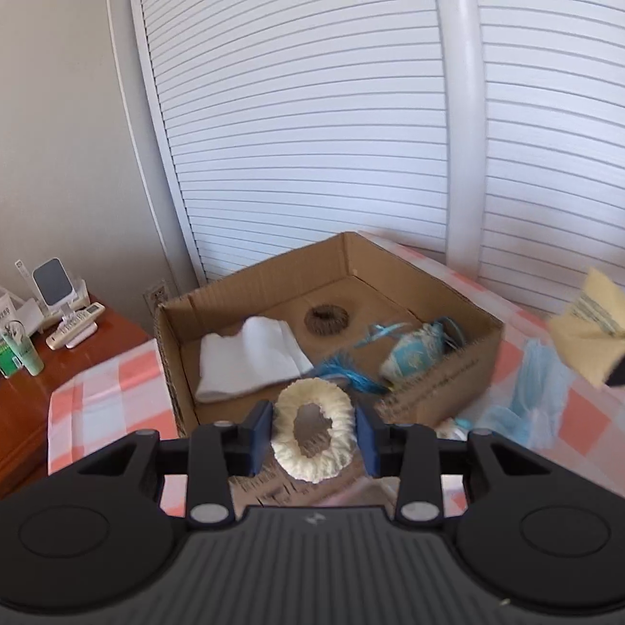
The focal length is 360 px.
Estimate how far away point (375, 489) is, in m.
0.245
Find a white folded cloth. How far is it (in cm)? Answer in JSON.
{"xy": [251, 363], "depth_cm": 34.0}
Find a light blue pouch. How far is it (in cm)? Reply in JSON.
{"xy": [412, 356], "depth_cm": 30.7}
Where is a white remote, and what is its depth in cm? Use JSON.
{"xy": [76, 327], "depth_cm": 56.2}
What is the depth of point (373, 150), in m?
0.506
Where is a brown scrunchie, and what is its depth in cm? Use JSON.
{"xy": [326, 318], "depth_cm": 38.2}
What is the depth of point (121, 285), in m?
0.892
